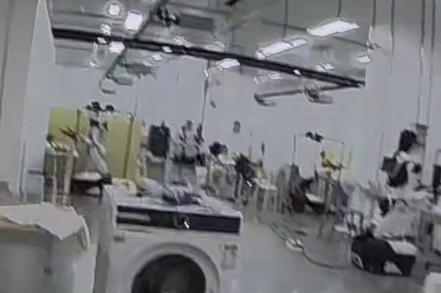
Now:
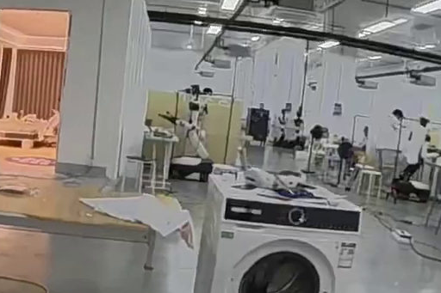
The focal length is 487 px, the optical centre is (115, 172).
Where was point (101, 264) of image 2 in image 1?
[7, 270]
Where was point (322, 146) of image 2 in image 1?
[220, 162]
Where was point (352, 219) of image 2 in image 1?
[234, 223]
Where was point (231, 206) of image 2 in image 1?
[122, 212]
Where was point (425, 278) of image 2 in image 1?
[319, 284]
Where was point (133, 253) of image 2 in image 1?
[36, 258]
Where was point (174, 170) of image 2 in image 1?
[75, 185]
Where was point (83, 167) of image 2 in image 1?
out of view
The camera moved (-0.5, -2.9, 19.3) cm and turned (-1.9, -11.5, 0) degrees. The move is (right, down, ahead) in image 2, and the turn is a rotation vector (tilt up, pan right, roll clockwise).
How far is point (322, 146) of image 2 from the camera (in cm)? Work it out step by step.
In image 1: (220, 162)
Lens distortion: too large to triangulate
Estimated depth ~ 757.7 cm
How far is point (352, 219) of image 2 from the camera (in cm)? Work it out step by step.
In image 1: (234, 223)
Lens distortion: too large to triangulate
Estimated depth ~ 183.1 cm
